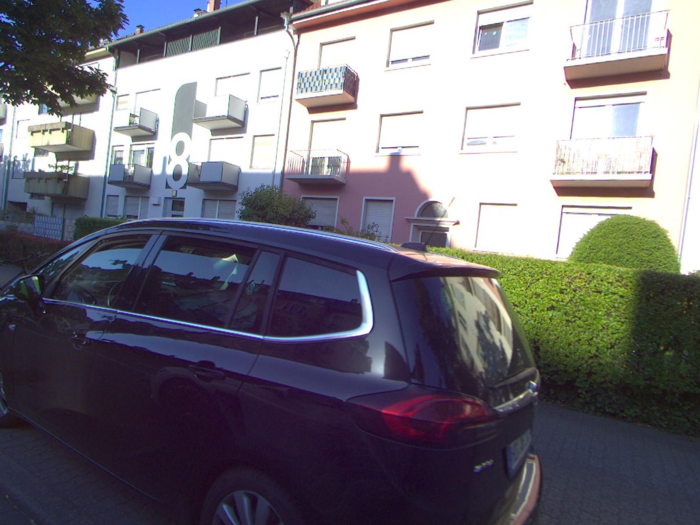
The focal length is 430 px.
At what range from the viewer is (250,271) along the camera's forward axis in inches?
78.3

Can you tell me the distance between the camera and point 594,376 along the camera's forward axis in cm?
533

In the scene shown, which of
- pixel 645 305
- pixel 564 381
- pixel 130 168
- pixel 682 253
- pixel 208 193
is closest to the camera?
pixel 645 305

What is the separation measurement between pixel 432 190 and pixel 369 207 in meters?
2.53

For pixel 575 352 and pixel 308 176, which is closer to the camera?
pixel 575 352

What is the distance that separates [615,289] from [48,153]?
33.5 m

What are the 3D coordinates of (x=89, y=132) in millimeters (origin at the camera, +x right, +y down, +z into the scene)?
(-15445, -7395, 25595)

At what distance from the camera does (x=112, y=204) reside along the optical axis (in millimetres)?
24682

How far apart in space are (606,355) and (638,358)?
302mm

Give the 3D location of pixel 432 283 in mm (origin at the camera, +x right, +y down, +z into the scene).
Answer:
(316, 80, 1666)

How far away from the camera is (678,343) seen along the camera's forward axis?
492 cm

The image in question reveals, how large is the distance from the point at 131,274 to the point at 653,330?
16.8 feet

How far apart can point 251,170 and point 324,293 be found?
59.1ft

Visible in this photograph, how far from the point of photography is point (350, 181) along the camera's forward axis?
16.2 m

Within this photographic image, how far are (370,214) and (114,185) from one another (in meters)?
15.3

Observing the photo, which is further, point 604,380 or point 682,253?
point 682,253

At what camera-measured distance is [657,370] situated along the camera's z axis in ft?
15.4

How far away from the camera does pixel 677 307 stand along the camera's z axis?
4644 millimetres

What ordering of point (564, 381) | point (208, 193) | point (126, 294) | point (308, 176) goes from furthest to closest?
point (208, 193) → point (308, 176) → point (564, 381) → point (126, 294)

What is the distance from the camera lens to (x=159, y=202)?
22.0m

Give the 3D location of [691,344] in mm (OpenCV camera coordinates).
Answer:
(3601, 831, 4584)

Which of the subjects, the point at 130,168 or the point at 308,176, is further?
the point at 130,168

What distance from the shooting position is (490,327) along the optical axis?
181 centimetres
